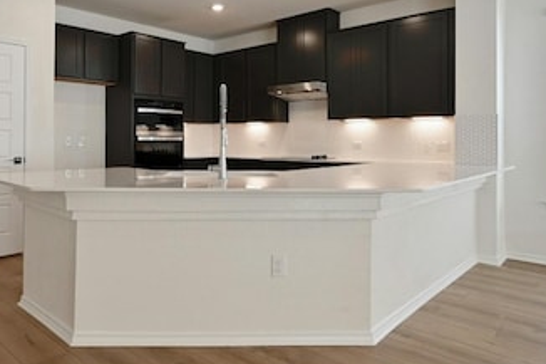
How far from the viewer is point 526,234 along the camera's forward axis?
4562 millimetres

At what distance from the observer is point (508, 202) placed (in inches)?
181

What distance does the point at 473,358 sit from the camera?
2.56 m

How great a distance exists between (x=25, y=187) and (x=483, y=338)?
266 centimetres

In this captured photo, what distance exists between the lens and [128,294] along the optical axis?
2.43 metres

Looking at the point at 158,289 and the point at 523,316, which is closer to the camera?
the point at 158,289

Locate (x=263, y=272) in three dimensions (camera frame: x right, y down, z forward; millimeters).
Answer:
(-70, 486, 2535)

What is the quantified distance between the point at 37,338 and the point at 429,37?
4317 mm

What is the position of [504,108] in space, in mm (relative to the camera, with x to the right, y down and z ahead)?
(2144, -723, 4486)

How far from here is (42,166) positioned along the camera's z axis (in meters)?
4.15

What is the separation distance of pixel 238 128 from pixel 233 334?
4567mm

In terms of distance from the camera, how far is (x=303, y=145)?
6060 millimetres

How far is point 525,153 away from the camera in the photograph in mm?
4459

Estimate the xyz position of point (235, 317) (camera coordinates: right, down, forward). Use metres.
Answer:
(-0.23, 0.73, 2.54)

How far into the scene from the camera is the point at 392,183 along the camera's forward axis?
8.59ft

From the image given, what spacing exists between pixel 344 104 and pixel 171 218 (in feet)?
11.0

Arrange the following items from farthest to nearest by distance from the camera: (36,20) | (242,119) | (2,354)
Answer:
1. (242,119)
2. (36,20)
3. (2,354)

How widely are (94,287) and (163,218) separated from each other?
53 centimetres

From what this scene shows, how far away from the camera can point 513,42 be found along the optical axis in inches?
174

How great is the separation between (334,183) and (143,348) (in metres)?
1.37

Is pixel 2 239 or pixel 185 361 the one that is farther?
pixel 2 239

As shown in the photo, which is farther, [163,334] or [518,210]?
[518,210]

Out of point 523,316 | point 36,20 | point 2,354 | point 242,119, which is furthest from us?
point 242,119
